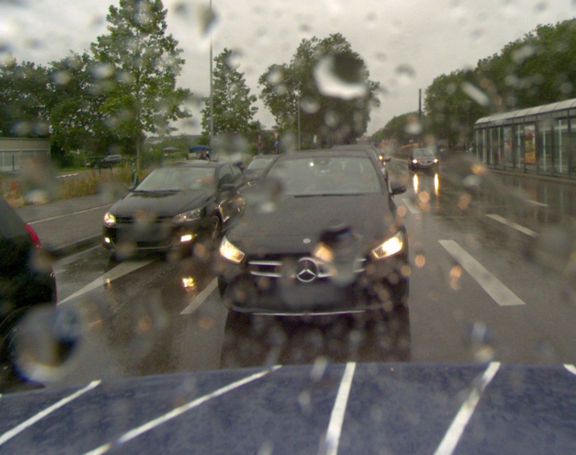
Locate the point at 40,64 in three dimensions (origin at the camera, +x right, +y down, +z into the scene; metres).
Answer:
(-32.92, -22.34, 60.62)

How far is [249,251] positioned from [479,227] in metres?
5.89

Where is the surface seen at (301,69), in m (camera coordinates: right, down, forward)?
(2.02, -21.94, 57.38)

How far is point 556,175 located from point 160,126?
54.9 ft

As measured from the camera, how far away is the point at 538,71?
47.3 meters

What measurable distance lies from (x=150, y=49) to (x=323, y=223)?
58.8 ft

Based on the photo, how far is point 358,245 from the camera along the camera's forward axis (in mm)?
3558

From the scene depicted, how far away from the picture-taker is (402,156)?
63488 mm

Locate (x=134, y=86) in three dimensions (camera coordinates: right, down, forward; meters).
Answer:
(-6.38, -6.04, 18.60)

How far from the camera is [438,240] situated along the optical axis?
7221mm

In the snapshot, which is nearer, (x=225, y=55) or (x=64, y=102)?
(x=225, y=55)

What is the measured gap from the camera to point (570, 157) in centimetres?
1447

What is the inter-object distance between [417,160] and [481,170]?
4.58m

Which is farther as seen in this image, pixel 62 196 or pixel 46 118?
pixel 46 118

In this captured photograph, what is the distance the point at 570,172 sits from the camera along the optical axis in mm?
14582

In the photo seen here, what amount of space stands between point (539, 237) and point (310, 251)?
536 cm

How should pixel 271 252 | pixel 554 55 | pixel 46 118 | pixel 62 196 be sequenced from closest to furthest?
pixel 271 252
pixel 62 196
pixel 554 55
pixel 46 118

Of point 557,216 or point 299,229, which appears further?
point 557,216

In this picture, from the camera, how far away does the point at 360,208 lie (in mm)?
4388

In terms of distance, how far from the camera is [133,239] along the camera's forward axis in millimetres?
6455

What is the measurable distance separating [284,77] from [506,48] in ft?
115

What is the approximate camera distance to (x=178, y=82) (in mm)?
20072

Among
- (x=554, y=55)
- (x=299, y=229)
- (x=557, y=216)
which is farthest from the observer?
(x=554, y=55)
